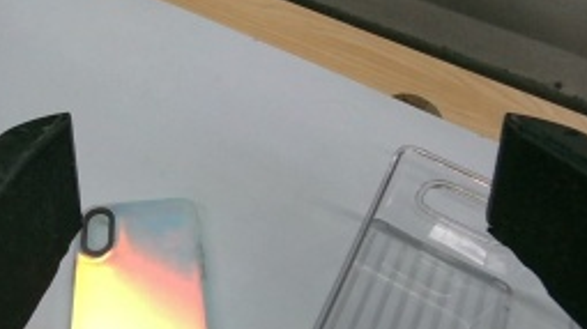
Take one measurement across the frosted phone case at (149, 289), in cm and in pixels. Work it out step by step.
Physical size ~ 7.1 cm
Endpoints: (74, 289), (201, 289)
Size in pixels = 201 - 74 = 127 px
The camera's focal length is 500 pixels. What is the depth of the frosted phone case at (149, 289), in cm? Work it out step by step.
Distance = focal length * physical size / size in pixels = 500 * 7.1 / 127 = 28.0 cm
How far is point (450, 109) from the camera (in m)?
0.429
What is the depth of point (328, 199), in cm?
33.7
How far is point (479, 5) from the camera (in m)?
1.628
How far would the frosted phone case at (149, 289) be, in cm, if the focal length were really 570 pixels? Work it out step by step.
Distance = focal length * physical size / size in pixels = 570 * 7.1 / 127 = 31.9 cm
